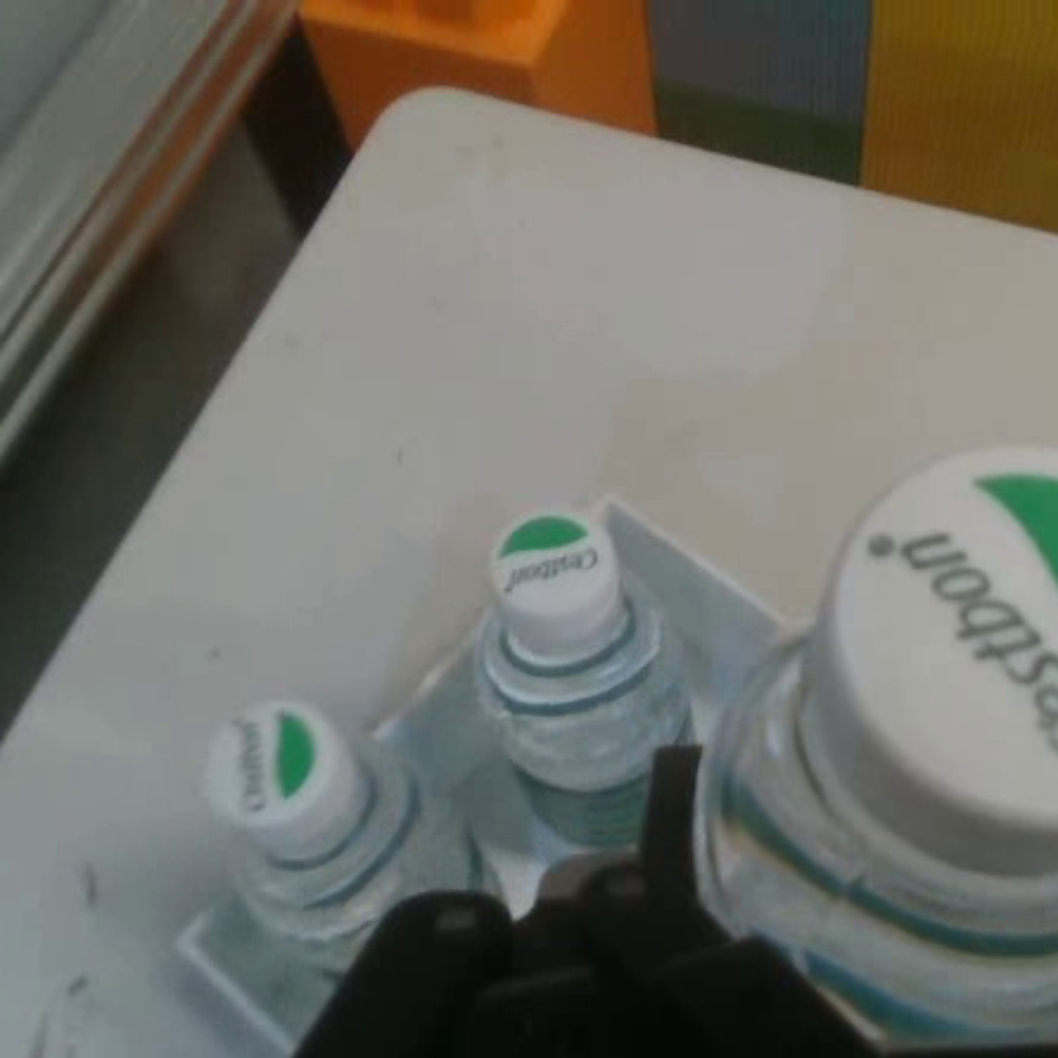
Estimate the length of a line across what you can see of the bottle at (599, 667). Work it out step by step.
Actual size: about 5.7 cm
Opposite edges: (492, 724), (671, 631)
Apparent size = sqrt((671 - 492)^2 + (724 - 631)^2) = 202 px
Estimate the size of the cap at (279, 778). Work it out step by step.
Actual size: about 4.1 cm
Opposite edges: (237, 714), (328, 851)
Apparent size = sqrt((328 - 237)^2 + (851 - 714)^2) = 164 px
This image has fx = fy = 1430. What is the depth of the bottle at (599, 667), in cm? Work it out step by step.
Distance from the camera = focal length * actual size / apparent size = 1430 * 5.7 / 202 = 40.4 cm
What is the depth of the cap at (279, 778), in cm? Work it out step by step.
Distance from the camera = focal length * actual size / apparent size = 1430 * 4.1 / 164 = 35.7 cm
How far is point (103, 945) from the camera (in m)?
0.52
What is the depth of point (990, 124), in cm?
95.3
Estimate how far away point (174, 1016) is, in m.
0.51
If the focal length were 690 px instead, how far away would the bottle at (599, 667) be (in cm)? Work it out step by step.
Distance from the camera = focal length * actual size / apparent size = 690 * 5.7 / 202 = 19.5 cm
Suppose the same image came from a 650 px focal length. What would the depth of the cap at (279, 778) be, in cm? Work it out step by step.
Distance from the camera = focal length * actual size / apparent size = 650 * 4.1 / 164 = 16.2 cm
